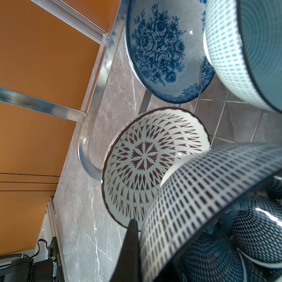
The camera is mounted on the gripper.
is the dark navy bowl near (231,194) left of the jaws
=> no
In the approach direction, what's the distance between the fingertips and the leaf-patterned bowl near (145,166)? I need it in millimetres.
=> 89 mm
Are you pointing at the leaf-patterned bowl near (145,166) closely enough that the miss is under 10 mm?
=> no
